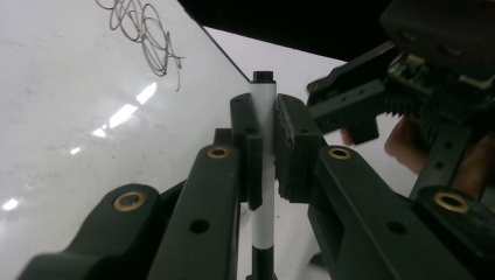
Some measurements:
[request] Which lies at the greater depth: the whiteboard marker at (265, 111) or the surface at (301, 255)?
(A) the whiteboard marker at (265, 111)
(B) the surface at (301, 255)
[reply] (B) the surface at (301, 255)
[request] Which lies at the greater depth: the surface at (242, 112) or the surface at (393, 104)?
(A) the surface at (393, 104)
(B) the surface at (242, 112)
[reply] (A) the surface at (393, 104)
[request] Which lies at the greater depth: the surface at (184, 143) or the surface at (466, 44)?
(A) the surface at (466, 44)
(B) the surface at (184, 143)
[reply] (B) the surface at (184, 143)
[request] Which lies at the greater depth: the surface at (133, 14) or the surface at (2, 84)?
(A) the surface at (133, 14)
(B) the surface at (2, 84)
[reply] (A) the surface at (133, 14)
